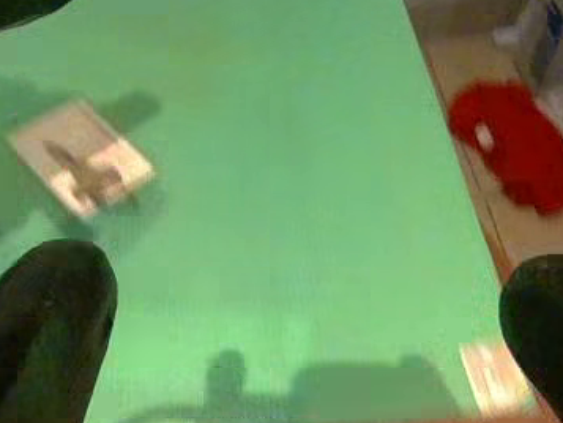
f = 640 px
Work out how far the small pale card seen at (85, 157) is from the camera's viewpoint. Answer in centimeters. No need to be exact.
35 cm
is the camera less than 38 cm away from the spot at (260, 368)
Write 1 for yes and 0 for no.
1
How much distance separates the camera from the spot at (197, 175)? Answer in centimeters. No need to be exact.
34 cm
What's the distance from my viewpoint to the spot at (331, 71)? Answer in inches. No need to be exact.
16 in
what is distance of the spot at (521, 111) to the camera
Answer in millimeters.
1026 mm
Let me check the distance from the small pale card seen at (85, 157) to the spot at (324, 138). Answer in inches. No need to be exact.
5 in
